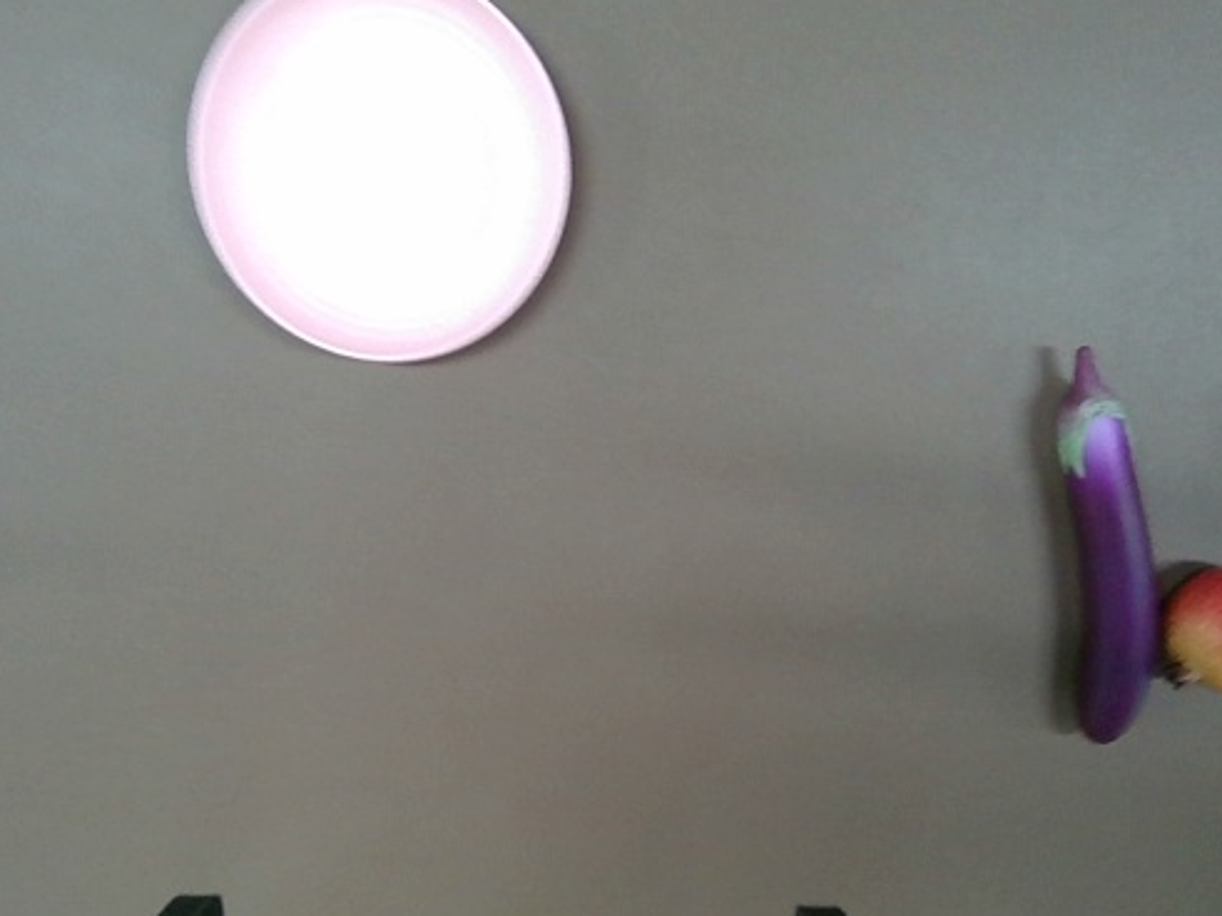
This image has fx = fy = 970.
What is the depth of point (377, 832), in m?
0.65
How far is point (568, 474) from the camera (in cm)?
58.2
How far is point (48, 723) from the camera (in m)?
0.62
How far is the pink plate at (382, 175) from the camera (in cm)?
51.3
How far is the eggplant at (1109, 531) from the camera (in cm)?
61.6
